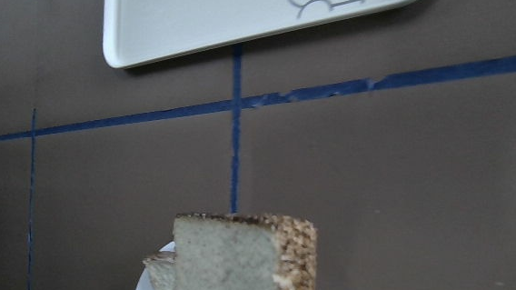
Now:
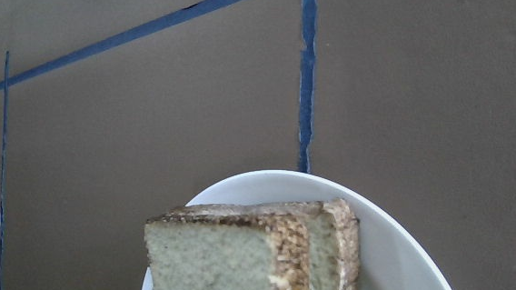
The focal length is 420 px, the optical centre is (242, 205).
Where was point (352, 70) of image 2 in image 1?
[258, 174]
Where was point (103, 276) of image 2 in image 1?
[107, 288]
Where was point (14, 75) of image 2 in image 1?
[40, 128]
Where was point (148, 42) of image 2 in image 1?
[139, 127]
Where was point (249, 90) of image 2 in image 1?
[202, 174]
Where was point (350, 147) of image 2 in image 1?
hidden
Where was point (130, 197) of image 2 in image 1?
[126, 234]
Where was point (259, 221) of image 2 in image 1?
moved
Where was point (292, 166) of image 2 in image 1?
hidden
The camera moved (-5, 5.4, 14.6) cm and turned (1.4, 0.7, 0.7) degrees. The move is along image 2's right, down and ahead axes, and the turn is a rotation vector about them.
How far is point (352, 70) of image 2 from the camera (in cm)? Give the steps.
In image 1: (258, 174)
Lens distortion: small
Without the rotation = (258, 174) rotated by (-1.4, -0.7, -0.7) degrees = (253, 184)
Shift in y = 184 − 70 = 114 px
Pixels from centre = 184 − 205 = -21 px
Depth = (focal length × move down − pixels from centre × move ahead) ÷ shift = (420 × 5.4 − (-21) × 14.6) ÷ 114 = (2268 − (-306.6)) ÷ 114 = 2574.6 ÷ 114 = 22.6 cm
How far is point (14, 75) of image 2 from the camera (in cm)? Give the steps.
In image 1: (40, 128)
Lens distortion: small
Without the rotation = (40, 128) rotated by (-1.4, -0.7, -0.7) degrees = (34, 141)
Shift in y = 141 − 75 = 66 px
Pixels from centre = 141 − 205 = -64 px
Depth = (focal length × move down − pixels from centre × move ahead) ÷ shift = (420 × 5.4 − (-64) × 14.6) ÷ 66 = (2268 − (-934.4)) ÷ 66 = 3202.4 ÷ 66 = 48.5 cm
